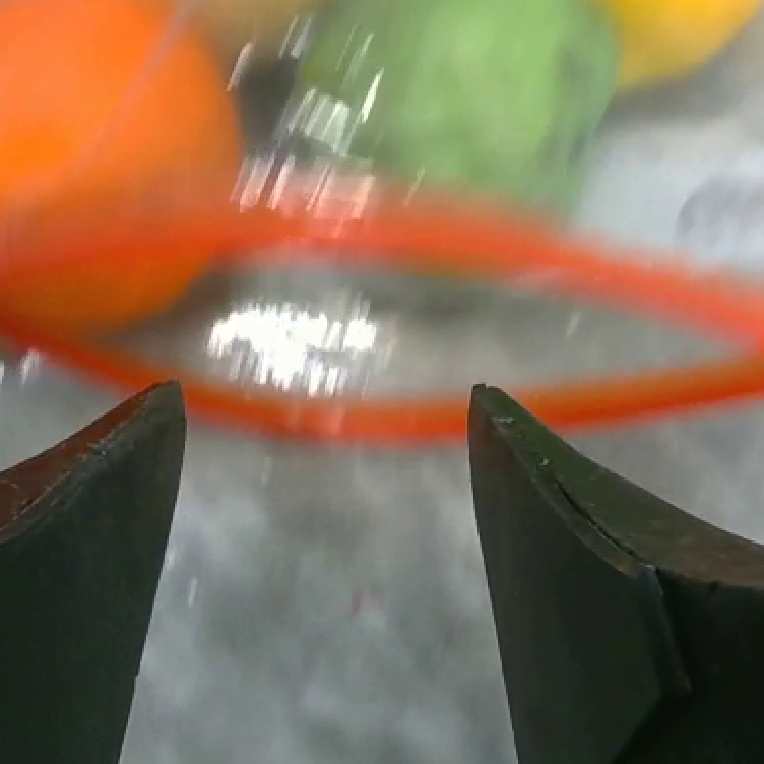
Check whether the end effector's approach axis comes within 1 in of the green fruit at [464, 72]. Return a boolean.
False

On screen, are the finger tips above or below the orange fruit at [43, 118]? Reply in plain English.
In the picture, the finger tips are below the orange fruit at [43, 118].

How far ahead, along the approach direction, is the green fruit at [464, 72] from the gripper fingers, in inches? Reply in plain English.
The forward offset of the green fruit at [464, 72] from the gripper's fingertips along the gripper's axis is 2.5 in.

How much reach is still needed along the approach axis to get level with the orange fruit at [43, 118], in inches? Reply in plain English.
Along where the gripper points, the separation between its tips and the orange fruit at [43, 118] is 2.0 in.

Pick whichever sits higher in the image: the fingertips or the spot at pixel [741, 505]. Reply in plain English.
The fingertips are higher in the image.

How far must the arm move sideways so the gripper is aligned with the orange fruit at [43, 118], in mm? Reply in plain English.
The left/right displacement of the orange fruit at [43, 118] relative to the tool tip is 58 mm to the left.

